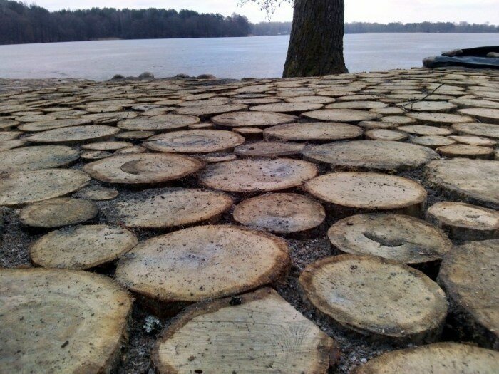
the wooden log slice @ (x=204, y=263) camera range - 1.128 metres
the wooden log slice @ (x=204, y=263) real-world length - 0.320 metres
